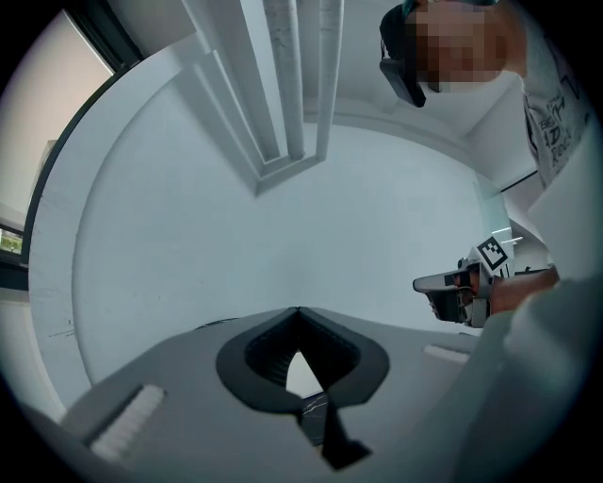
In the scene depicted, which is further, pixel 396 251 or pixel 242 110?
pixel 396 251

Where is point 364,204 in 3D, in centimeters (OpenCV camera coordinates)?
(48.5, -26.1, 102.1)

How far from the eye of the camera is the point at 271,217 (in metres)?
1.050

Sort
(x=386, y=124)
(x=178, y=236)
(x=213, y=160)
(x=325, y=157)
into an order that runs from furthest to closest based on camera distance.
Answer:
(x=386, y=124), (x=325, y=157), (x=213, y=160), (x=178, y=236)

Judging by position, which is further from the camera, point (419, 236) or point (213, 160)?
point (419, 236)

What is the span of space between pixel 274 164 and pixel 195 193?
83.6cm

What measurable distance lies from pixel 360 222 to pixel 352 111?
5.469 ft

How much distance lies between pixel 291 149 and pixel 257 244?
813mm

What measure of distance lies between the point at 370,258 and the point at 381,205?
43.3 cm

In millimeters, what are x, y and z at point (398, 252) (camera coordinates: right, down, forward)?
(716, 104, 926)

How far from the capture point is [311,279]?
0.937m

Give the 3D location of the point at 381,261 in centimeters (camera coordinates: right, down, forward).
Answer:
(56.9, 16.7, 92.3)

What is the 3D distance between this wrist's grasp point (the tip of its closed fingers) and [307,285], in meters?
0.864

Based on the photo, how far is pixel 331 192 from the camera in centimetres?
106.0

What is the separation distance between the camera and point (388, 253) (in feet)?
3.054

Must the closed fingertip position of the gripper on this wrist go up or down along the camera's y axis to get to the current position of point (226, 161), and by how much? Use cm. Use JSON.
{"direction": "up", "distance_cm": 46.7}

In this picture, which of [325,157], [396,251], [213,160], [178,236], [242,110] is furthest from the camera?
[325,157]

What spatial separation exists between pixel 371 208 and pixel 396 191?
30.4 cm

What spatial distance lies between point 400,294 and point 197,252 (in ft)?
4.151

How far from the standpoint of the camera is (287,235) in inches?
39.82

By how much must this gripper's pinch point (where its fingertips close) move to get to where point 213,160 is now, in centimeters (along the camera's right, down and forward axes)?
(-42.1, -42.0, 45.1)

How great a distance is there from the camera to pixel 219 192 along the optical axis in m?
0.652

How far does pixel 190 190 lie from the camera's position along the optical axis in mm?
465

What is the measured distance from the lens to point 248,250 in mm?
1005

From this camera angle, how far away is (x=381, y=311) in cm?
85.0

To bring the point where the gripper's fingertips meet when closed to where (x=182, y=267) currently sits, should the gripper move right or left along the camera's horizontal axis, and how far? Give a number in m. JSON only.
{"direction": "left", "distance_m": 0.477}
